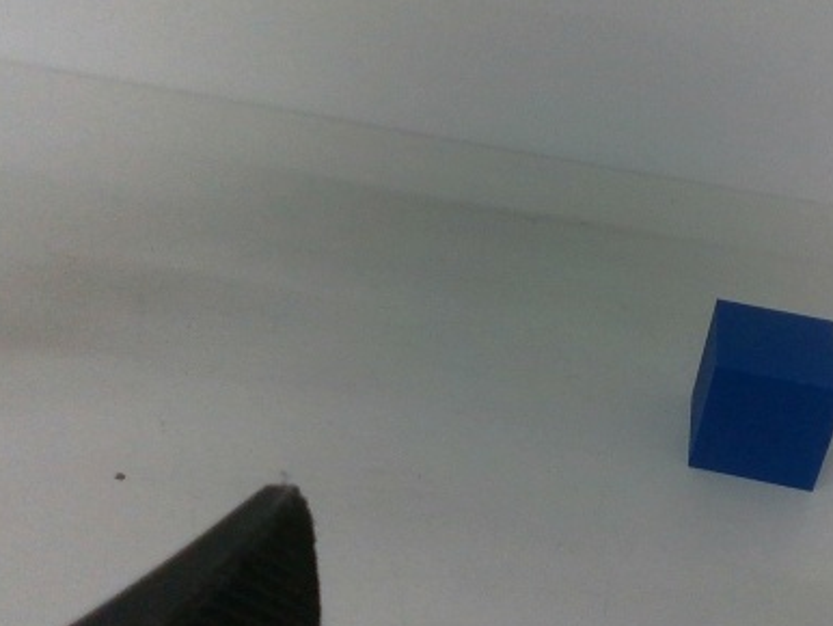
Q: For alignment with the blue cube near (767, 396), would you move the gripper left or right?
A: Right
